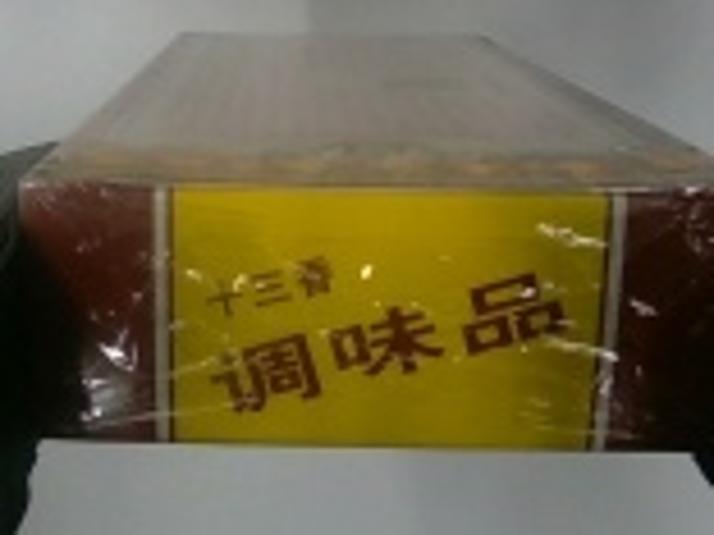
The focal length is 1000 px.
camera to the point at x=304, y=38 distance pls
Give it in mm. It's 273 millimeters away.
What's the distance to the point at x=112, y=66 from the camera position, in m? It's about 0.280 meters away.
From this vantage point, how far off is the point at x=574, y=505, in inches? I'd say 13.4 inches.
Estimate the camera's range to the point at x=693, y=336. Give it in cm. Roughly 7.5 centimeters.
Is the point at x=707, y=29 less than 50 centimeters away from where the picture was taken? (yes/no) Yes
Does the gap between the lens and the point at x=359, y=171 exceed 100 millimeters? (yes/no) No
